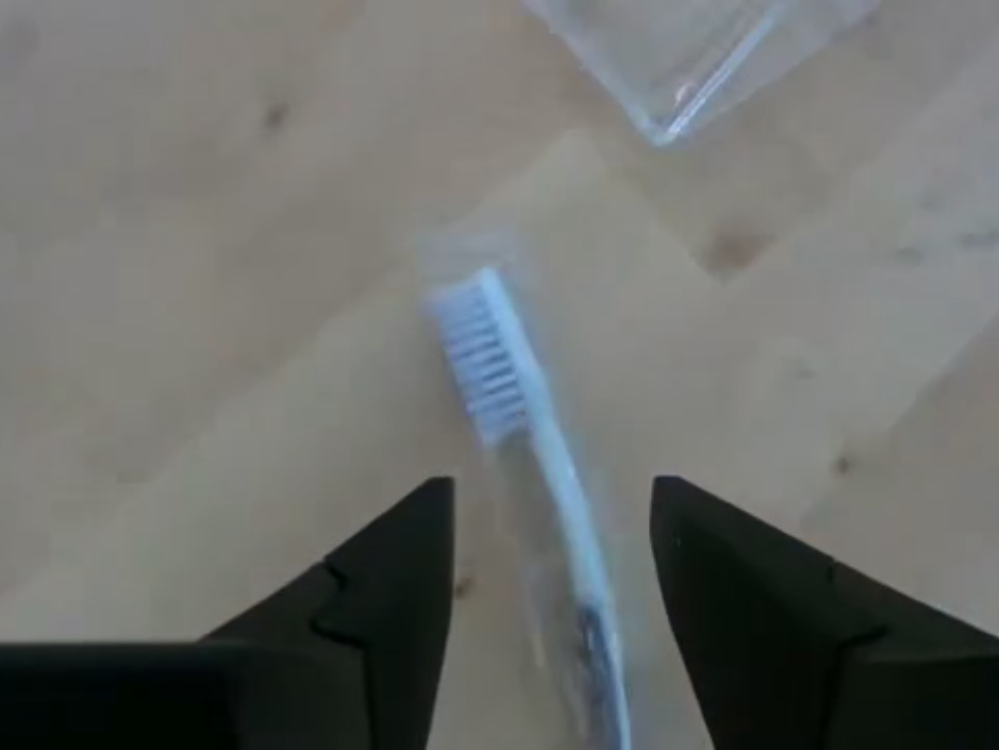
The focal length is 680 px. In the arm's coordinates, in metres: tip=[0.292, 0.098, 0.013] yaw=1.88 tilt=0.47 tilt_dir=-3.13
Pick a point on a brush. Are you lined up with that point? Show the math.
Brush: pixel (490, 353)
Going straight down, the gripper lands at: (519, 490)
Gap right in the image ≈ -0.006 m
Gap up in the image ≈ 0.028 m
Image right, in the arm's axes = (cos(yaw), sin(yaw)) = (cos(1.88), sin(1.88)) = (-0.304, 0.953)
Image up, in the arm's axes = (-sin(yaw), cos(yaw)) = (-0.953, -0.304)
Move = gap right × image right + gap up × image up = -0.006 × (-0.304, 0.953) + 0.028 × (-0.953, -0.304) = (-0.025, -0.014) m
Goal = tip + move = (0.292, 0.098) + (-0.025, -0.014) = (0.267, 0.084) m
Distance to move = √((-0.025)² + (-0.014)²) = 0.029 m
Lined up (within 0.02 m)? 0.029 ≥ 0.02, so no
